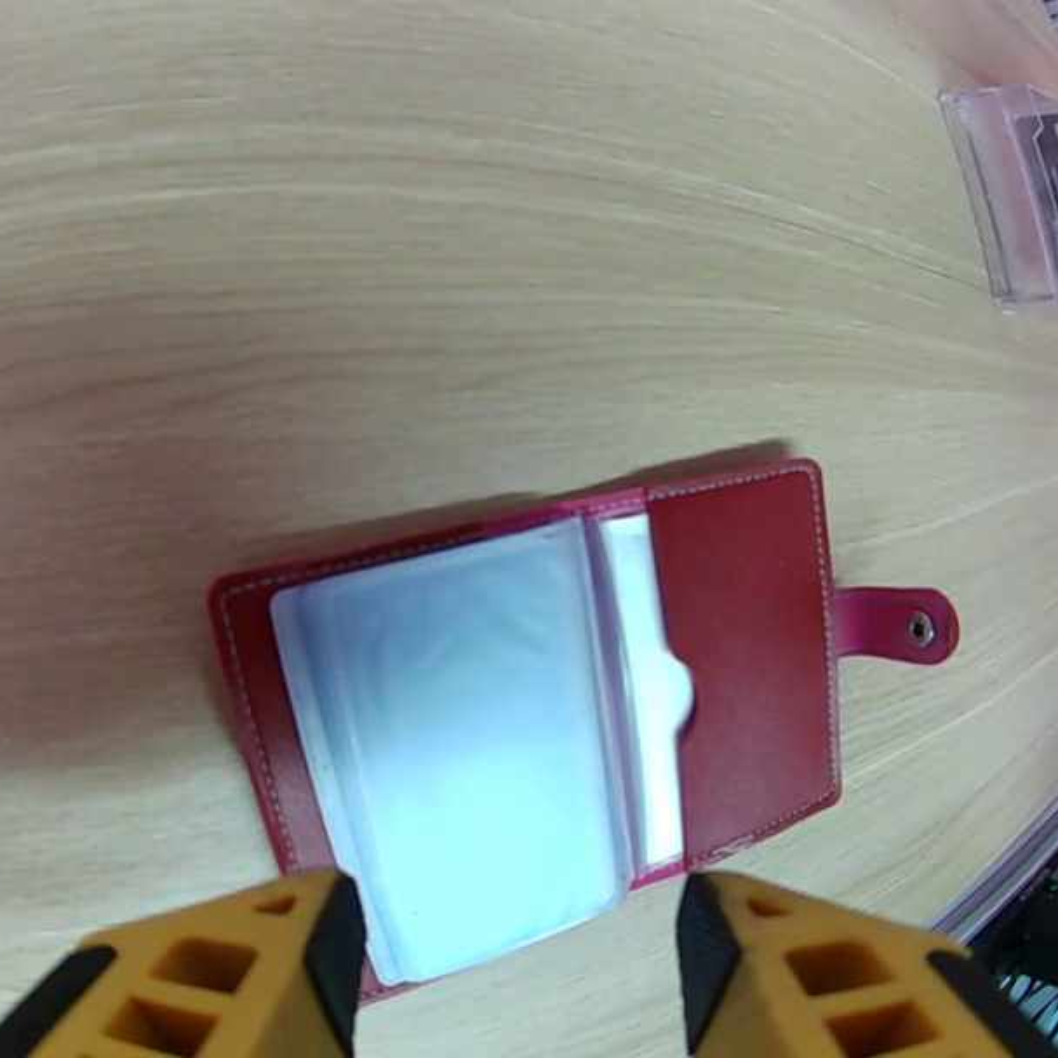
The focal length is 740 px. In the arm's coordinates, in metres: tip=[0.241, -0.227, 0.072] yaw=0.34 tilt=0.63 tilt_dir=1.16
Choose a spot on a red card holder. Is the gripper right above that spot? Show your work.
Red card holder: at (759, 625)
Going straight down, the gripper lands at: (396, 780)
Offset right in the picture ~ 0.096 m
Offset up in the picture ~ 0.025 m
Picture right, in the arm's axes = (cos(yaw), sin(yaw)) = (cos(0.34), sin(0.34)) = (0.943, 0.333)
Picture up, in the arm's axes = (-sin(yaw), cos(yaw)) = (-0.333, 0.943)
Move = offset right * picture right + offset up * picture up = 0.096 * (0.943, 0.333) + 0.025 * (-0.333, 0.943) = (0.082, 0.056) m
New position = tip + move = (0.241, -0.227) + (0.082, 0.056) = (0.323, -0.171) m
Distance to move = sqrt(0.082**2 + 0.056**2) = 0.099 m
Lined up (within 0.02 m)? 0.099 >= 0.02, so no
